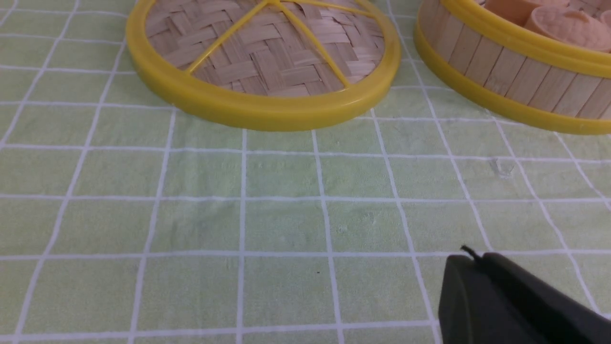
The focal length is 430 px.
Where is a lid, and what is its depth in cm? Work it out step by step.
Position in the image: (274, 48)
Opposite edges: (154, 48), (384, 48)
Size in the image = 384 - 154 = 230 px
Real size ≈ 17.6 cm
Distance from the camera = focal length · real size / size in the image = 430 · 17.6 / 230 = 32.9 cm
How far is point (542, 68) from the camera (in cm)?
30.9
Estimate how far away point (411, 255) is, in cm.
24.2
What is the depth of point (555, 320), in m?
0.09
